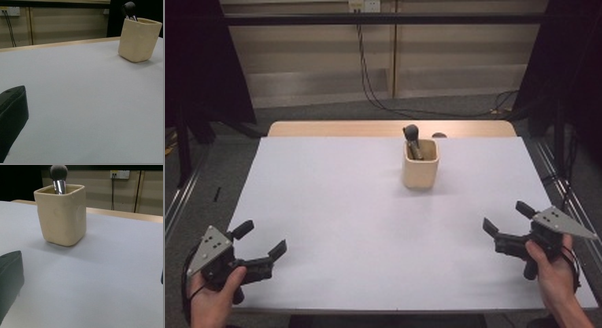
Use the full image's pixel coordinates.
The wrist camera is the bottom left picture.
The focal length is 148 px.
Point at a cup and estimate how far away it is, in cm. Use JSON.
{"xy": [61, 214], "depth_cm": 26.3}
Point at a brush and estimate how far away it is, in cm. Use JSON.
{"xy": [58, 176], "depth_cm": 30.2}
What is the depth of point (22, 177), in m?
1.183
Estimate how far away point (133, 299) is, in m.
0.196
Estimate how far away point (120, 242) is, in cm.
31.4
